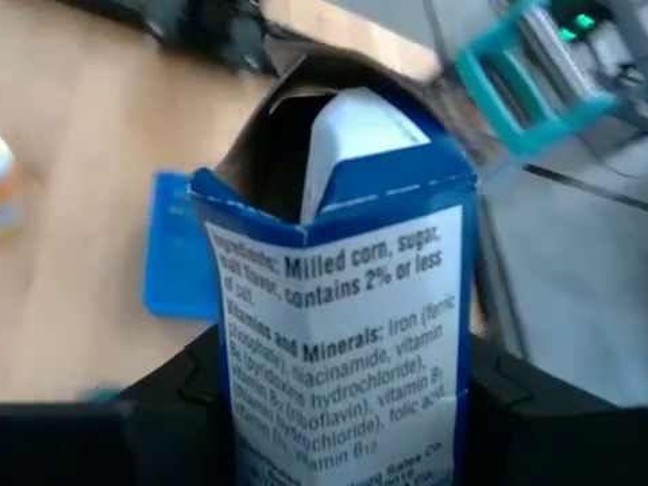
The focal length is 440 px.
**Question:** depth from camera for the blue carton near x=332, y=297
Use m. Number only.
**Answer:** 0.05

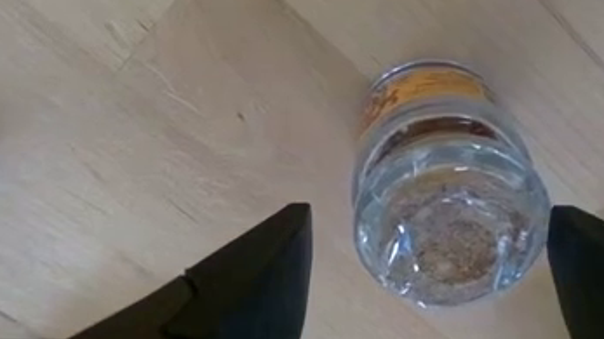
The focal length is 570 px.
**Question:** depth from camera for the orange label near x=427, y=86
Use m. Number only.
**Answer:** 0.13

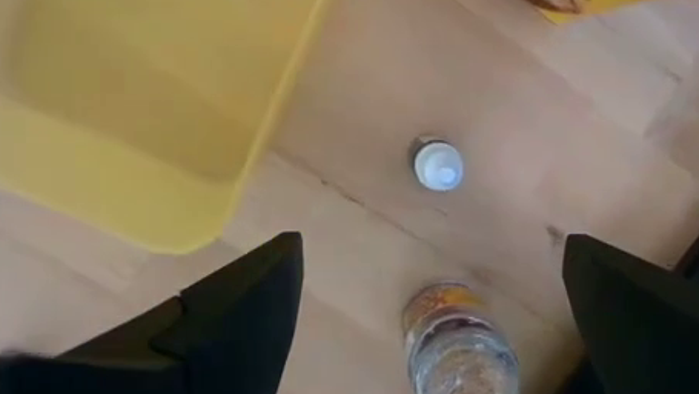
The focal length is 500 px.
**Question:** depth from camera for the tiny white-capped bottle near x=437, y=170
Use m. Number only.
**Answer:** 0.17

